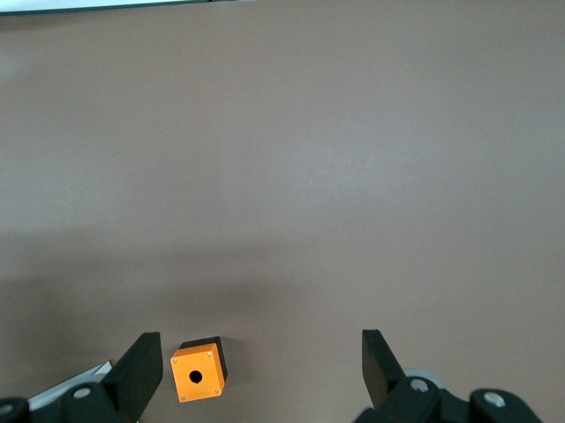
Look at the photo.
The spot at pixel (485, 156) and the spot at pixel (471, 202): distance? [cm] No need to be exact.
8
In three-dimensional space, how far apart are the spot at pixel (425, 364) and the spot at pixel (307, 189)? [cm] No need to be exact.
38
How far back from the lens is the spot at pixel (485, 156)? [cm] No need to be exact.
59
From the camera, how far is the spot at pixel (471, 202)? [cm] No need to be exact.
60
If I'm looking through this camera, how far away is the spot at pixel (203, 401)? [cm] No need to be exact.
63
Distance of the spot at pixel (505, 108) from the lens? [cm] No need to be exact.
59
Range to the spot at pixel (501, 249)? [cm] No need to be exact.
60
